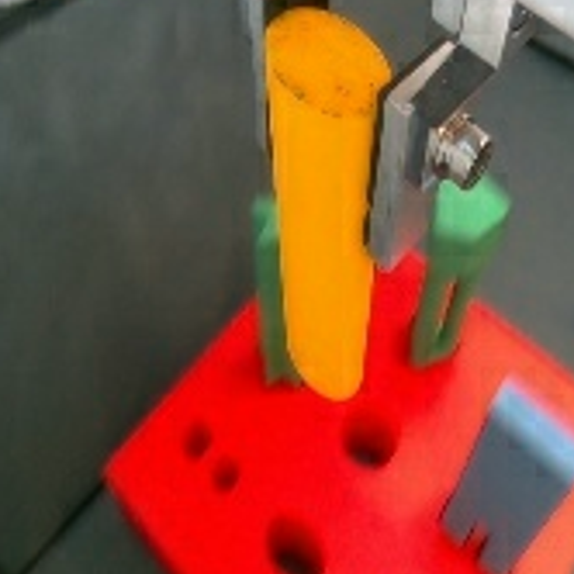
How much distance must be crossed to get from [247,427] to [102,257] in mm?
130

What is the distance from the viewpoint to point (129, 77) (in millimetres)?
376

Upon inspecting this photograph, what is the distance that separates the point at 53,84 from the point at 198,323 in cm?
15.5

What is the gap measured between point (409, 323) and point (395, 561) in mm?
124

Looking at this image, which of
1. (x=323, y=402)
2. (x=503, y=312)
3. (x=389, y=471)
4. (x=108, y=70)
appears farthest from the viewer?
(x=503, y=312)

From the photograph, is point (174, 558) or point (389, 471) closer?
point (174, 558)

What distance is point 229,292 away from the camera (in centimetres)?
41.9

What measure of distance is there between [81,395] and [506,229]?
14.36 inches

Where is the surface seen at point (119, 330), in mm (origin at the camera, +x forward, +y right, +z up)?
(371, -114, -22)

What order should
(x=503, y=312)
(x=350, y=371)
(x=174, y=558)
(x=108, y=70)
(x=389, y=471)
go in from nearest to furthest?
(x=350, y=371), (x=174, y=558), (x=389, y=471), (x=108, y=70), (x=503, y=312)

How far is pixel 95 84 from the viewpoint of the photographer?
14.28 inches

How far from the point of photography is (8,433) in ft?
1.091

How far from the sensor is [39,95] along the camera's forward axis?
0.344 m

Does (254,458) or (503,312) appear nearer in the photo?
(254,458)

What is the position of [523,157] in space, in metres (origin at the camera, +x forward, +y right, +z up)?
(0.526, 0.234, 0.096)

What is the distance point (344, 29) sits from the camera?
0.426 feet

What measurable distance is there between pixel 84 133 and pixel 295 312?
0.247 m

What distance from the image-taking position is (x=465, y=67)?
0.348ft

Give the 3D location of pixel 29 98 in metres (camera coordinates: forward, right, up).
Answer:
(0.340, -0.160, 0.088)

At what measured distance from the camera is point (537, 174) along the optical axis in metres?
0.514

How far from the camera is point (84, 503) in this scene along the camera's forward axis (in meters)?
0.361

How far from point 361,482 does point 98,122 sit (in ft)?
0.798

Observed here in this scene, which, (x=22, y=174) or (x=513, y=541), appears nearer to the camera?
(x=513, y=541)
